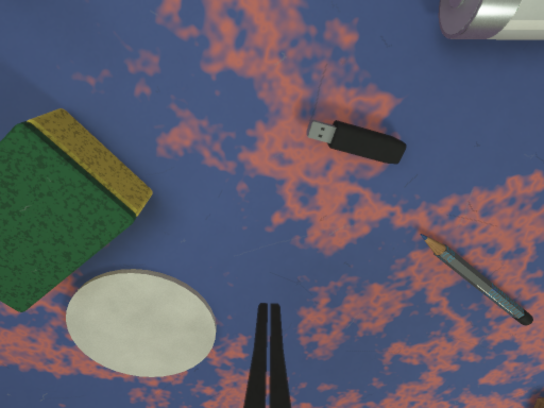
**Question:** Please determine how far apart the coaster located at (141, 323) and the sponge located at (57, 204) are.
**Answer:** Roughly 4.3 inches.

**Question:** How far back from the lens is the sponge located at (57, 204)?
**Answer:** Roughly 5.6 inches.

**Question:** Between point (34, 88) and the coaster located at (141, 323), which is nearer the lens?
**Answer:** Point (34, 88).

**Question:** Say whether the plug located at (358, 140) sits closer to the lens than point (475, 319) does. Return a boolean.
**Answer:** True

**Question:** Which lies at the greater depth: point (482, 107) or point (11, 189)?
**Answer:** Point (482, 107).

